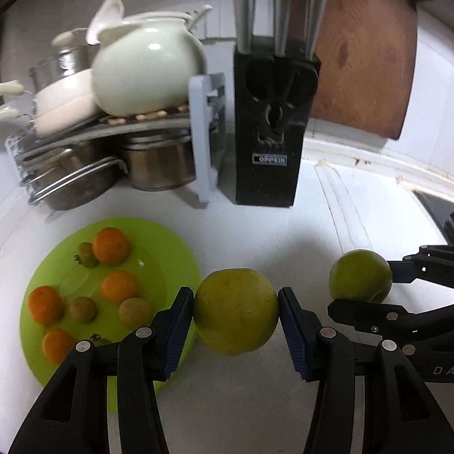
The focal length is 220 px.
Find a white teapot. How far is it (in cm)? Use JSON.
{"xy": [146, 73], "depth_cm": 16.2}
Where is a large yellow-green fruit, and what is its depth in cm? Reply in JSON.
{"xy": [236, 310], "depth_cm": 10.0}
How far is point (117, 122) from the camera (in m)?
0.204
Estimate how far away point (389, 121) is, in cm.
29.9
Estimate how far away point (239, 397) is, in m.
0.132
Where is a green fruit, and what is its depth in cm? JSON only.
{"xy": [360, 279], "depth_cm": 12.1}
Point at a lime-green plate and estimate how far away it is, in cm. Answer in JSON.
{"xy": [163, 252], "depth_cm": 21.5}
